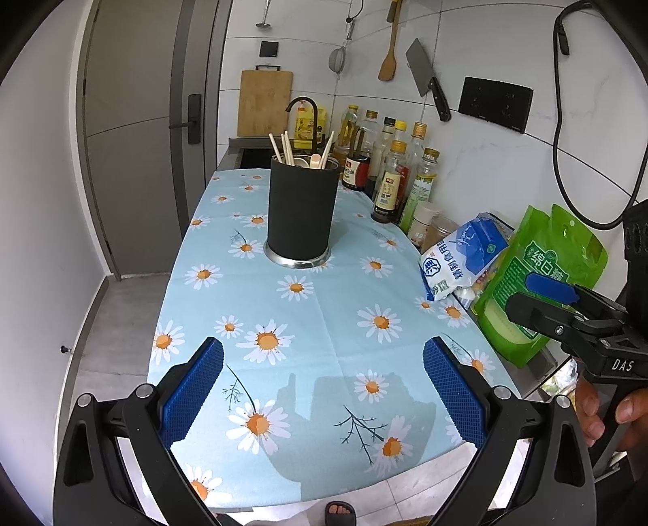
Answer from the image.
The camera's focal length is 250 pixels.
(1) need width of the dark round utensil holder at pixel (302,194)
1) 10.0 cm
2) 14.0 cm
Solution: 1
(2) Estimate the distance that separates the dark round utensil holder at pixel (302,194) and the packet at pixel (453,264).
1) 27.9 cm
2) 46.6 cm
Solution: 1
